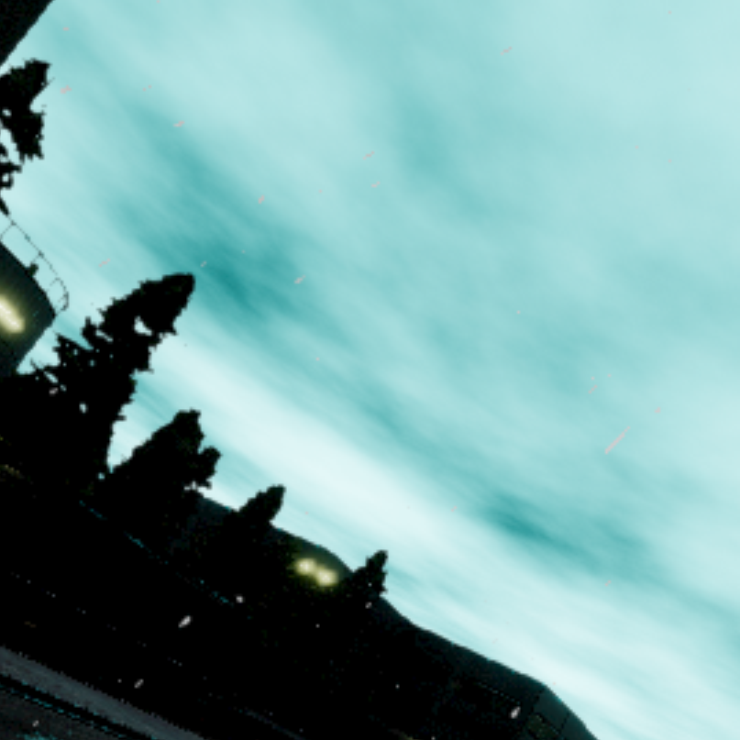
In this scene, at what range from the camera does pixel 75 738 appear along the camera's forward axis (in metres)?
20.1

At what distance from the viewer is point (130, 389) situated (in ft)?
145

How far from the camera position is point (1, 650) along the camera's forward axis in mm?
26291

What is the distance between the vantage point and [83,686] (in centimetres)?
2879
